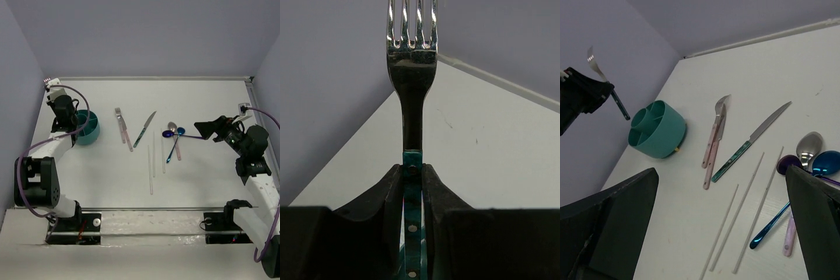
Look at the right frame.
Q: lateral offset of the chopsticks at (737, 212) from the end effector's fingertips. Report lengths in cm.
right: 2.0 cm
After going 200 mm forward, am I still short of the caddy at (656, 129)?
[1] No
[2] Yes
[2] Yes
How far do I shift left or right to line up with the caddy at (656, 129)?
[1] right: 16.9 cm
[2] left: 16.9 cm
[2] left: 16.9 cm
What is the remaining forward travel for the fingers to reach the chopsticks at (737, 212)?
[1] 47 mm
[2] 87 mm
[2] 87 mm
